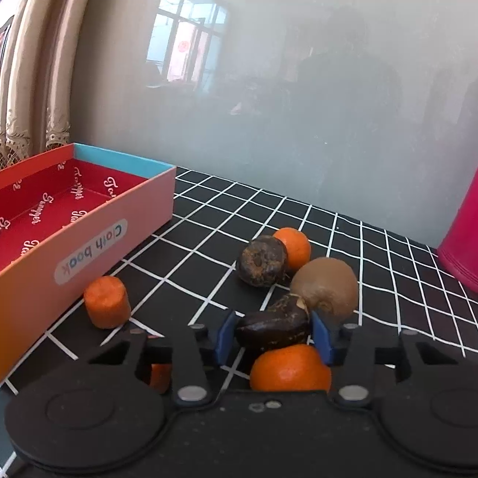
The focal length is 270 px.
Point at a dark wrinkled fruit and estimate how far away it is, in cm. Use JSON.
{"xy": [261, 264], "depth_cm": 20.7}
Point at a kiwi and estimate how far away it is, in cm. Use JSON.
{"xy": [326, 282], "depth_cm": 17.8}
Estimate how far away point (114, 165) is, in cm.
25.6
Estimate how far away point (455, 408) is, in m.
0.04
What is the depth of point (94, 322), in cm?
14.1
